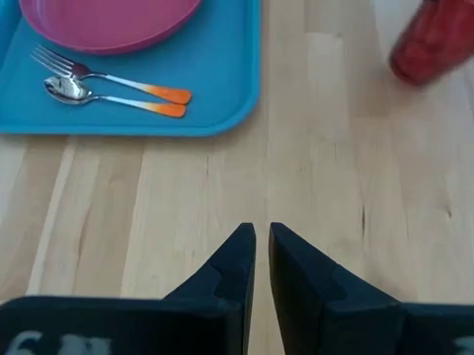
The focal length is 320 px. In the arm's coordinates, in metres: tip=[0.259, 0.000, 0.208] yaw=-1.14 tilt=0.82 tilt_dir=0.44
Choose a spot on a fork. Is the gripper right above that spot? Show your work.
Fork: pixel (99, 75)
Spot straight below the gripper: (244, 303)
Offset right in the picture ≈ -0.177 m
Offset up in the picture ≈ 0.265 m
Picture right, in the arm's axes = (cos(yaw), sin(yaw)) = (cos(-1.14), sin(-1.14)) = (0.418, -0.909)
Picture up, in the arm's axes = (-sin(yaw), cos(yaw)) = (0.909, 0.418)
Move = offset right · picture right + offset up · picture up = -0.177 · (0.418, -0.909) + 0.265 · (0.909, 0.418) = (0.167, 0.272) m
Goal = tip + move = (0.259, 0.000) + (0.167, 0.272) = (0.426, 0.272) m
Length of the move = √(0.167² + 0.272²) = 0.319 m
Lined up (within 0.02 m)? 0.319 ≥ 0.02, so no
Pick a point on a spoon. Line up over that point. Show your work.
Spoon: pixel (109, 99)
Spot straight below the gripper: (244, 303)
Offset right in the picture ≈ -0.160 m
Offset up in the picture ≈ 0.230 m
Picture right, in the arm's axes = (cos(yaw), sin(yaw)) = (cos(-1.14), sin(-1.14)) = (0.418, -0.909)
Picture up, in the arm's axes = (-sin(yaw), cos(yaw)) = (0.909, 0.418)
Move = offset right · picture right + offset up · picture up = -0.160 · (0.418, -0.909) + 0.230 · (0.909, 0.418) = (0.142, 0.242) m
Goal = tip + move = (0.259, 0.000) + (0.142, 0.242) = (0.401, 0.242) m
Length of the move = √(0.142² + 0.242²) = 0.281 m
Lined up already (within 0.02 m)? 0.281 ≥ 0.02, so no
